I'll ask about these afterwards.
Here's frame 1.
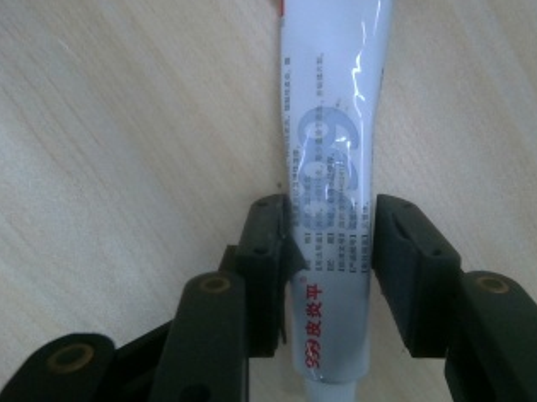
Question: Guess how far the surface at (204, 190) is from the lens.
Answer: ~4.5 in.

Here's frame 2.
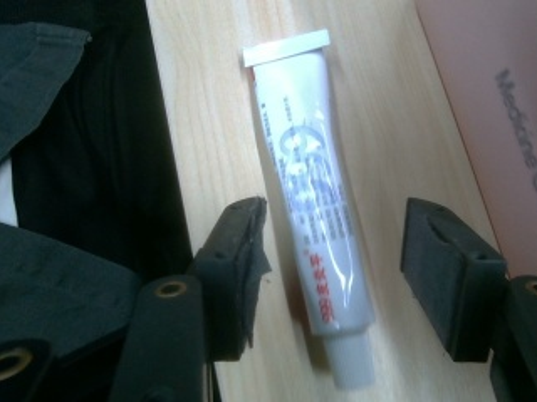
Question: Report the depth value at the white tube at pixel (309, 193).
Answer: ~4.7 in.

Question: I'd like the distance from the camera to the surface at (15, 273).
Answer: ~8.0 in.

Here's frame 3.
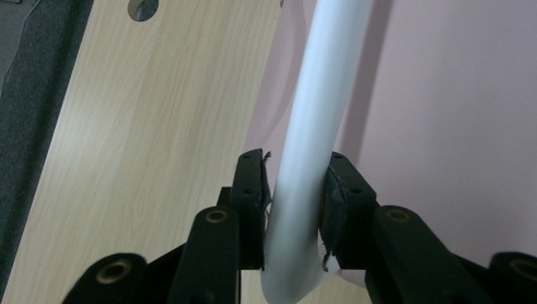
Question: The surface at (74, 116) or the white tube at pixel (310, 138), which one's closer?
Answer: The white tube at pixel (310, 138).

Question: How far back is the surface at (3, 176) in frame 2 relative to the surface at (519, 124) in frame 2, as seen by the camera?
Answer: ~4.4 in.

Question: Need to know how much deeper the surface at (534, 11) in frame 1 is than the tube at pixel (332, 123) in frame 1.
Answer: ~0.9 in.

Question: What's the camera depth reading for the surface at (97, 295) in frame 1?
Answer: ~4.7 in.

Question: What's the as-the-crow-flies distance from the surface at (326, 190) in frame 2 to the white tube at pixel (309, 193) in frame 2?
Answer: ~0.2 in.

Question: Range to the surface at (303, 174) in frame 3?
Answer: ~3.6 in.

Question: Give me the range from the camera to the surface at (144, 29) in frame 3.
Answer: ~15.5 in.

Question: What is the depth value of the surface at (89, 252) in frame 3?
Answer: ~14.3 in.

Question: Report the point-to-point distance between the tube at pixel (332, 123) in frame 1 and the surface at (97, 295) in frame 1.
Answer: ~3.5 in.

